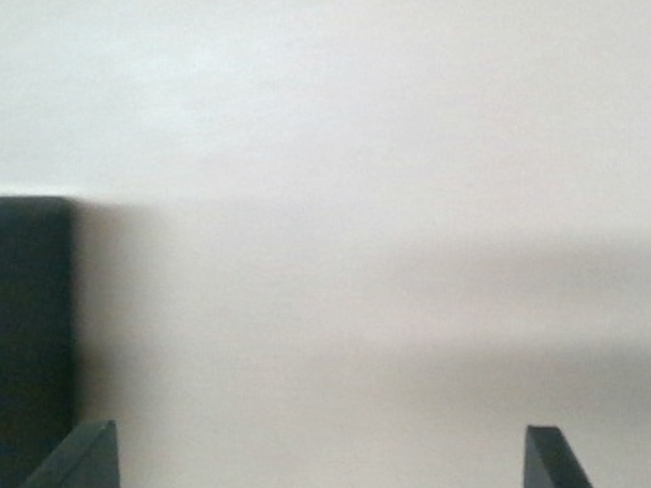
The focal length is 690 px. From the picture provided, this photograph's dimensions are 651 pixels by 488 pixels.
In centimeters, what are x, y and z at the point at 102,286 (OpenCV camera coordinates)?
(-13.0, 2.4, 42.0)

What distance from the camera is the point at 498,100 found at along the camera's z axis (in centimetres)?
36.7

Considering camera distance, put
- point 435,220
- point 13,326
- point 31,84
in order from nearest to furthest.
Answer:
point 13,326 < point 435,220 < point 31,84

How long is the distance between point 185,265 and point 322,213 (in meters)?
0.087

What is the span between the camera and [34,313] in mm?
375

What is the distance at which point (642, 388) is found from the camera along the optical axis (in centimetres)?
37.4

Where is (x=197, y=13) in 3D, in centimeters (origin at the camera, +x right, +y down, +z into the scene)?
(-7.2, -13.1, 38.9)

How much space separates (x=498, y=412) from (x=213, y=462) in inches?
6.63

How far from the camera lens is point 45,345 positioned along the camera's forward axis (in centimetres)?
38.6

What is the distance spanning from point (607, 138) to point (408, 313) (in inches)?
5.71

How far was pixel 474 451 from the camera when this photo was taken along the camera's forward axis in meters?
0.394

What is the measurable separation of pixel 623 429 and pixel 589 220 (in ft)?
0.386

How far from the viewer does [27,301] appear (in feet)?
1.200

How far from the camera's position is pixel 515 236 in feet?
1.231

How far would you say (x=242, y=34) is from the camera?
38.6 cm

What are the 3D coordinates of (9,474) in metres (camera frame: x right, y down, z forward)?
(-0.149, 0.108, 0.346)

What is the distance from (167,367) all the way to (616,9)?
12.74 inches

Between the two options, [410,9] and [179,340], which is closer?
[410,9]

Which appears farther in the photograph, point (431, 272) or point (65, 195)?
point (65, 195)

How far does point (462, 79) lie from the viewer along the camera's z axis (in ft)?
1.210

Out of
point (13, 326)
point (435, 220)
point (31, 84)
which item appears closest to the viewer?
point (13, 326)

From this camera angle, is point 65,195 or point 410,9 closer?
point 410,9
